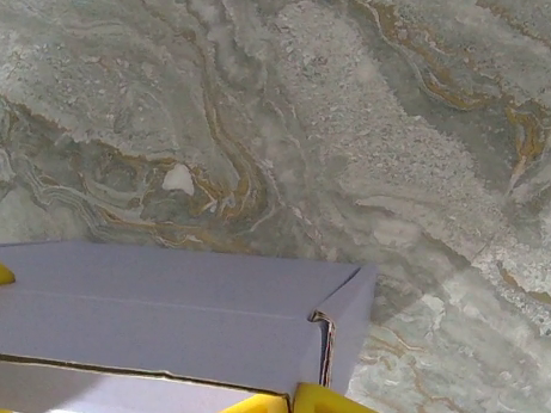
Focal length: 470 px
Q: Judging from the image, how far is the point at [163, 106] from the point at [373, 18] (mm)?
A: 137 mm
Q: Say the depth of the point at [4, 270]. In mm, please.
A: 154 mm
Q: is the camera less than 170 mm away from the point at [187, 216]
Reply YES or NO.
A: NO
Q: I'd like the distance from the camera to the point at [458, 239]. In mm, please.
A: 246 mm
Q: Determine whether the point at [450, 10] or the point at [46, 228] is closer to the camera.
A: the point at [450, 10]
Q: What is the distance between the camera and the point at [163, 106] (mm)?
A: 299 mm
Q: Tell me the distance from the camera to the point at [373, 18]. In mm, please.
A: 271 mm
